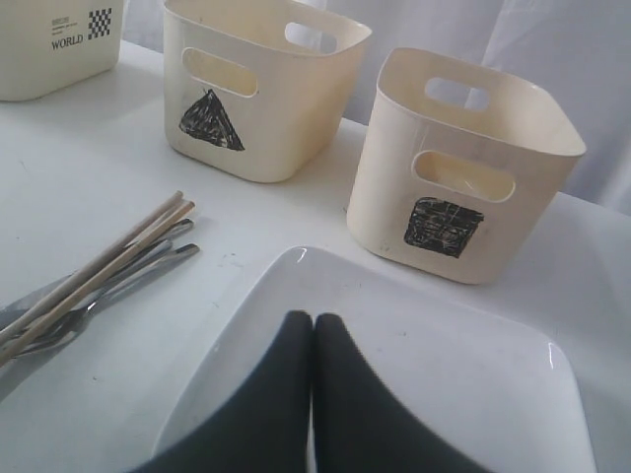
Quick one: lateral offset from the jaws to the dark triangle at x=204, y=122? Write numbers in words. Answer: Left: one hundred seven millimetres
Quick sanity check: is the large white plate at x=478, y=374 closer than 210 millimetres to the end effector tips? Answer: No
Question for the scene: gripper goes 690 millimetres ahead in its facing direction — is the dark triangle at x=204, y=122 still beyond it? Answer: No
